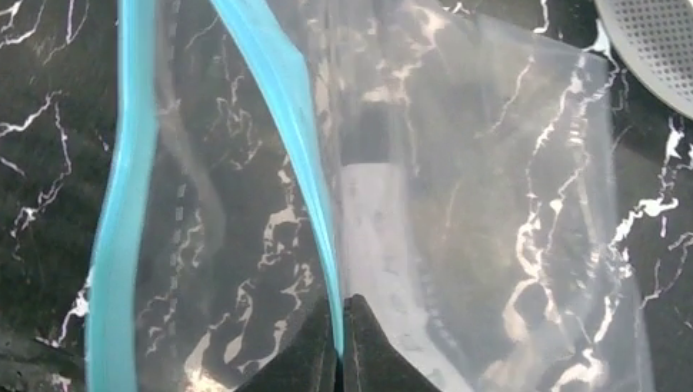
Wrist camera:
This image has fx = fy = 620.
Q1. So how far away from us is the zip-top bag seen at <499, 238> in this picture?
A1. approximately 33.4 cm

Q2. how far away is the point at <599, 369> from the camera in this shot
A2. approximately 33.1 cm

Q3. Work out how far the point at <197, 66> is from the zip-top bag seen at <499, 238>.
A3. approximately 18.5 cm

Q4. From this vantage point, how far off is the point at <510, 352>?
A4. approximately 32.7 cm

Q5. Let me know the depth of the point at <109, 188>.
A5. approximately 31.5 cm

